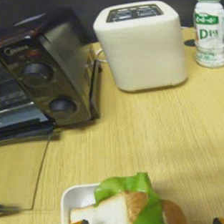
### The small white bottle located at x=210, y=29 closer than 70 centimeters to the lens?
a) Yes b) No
a)

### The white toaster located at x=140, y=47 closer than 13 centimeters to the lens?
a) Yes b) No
b)

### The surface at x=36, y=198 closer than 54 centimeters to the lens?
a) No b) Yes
b)

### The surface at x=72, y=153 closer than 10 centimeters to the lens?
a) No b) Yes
a)

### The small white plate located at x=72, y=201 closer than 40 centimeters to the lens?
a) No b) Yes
b)

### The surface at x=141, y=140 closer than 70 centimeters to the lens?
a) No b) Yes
b)

